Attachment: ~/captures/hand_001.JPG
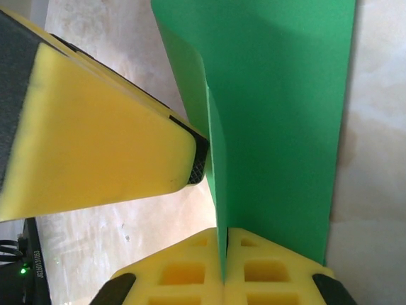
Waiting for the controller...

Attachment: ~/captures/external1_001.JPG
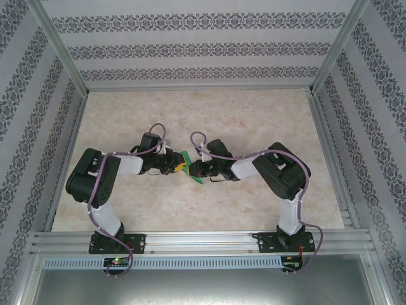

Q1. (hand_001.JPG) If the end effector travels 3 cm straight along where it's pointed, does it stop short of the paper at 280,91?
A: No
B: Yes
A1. A: No

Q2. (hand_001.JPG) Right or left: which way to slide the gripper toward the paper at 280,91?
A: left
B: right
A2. B: right

